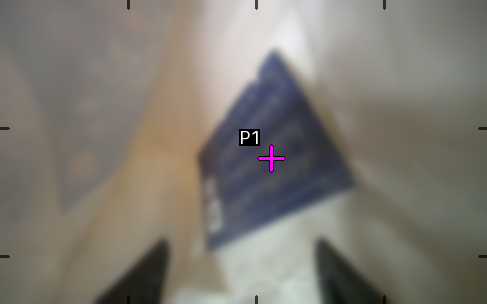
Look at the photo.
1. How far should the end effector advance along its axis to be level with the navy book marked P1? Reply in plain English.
About 0.069 meters.
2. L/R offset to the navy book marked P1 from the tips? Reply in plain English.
0.025 meters right, roughly.
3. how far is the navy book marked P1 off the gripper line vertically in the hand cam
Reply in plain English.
Nudge it 0.014 meters up.
